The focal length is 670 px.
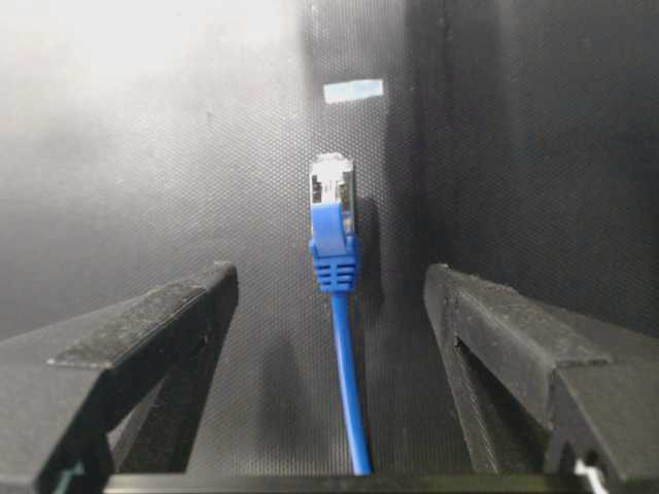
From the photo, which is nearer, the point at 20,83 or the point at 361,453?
the point at 361,453

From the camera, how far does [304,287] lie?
187mm

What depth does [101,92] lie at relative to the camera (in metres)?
0.209

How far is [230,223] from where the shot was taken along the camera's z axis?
194 millimetres

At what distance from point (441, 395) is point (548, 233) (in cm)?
5.2

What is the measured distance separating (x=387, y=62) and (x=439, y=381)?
0.305 ft

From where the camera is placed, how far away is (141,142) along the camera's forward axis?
20.4 cm

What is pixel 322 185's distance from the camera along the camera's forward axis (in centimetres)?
16.1

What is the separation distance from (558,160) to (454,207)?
1.23 inches

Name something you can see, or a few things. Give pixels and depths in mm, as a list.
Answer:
- pale tape strip [354, 92]: 196 mm
- mat [154, 206]: 199 mm

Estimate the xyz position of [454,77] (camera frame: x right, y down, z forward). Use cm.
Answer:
(3.7, -5.2, 19.3)

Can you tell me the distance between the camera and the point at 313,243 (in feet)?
0.528

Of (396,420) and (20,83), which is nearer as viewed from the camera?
(396,420)

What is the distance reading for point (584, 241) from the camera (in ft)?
0.586

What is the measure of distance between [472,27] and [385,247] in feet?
0.229

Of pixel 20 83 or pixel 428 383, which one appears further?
pixel 20 83

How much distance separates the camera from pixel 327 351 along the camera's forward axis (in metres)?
0.183

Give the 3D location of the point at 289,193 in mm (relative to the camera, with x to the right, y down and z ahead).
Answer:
(-10, -18, 193)
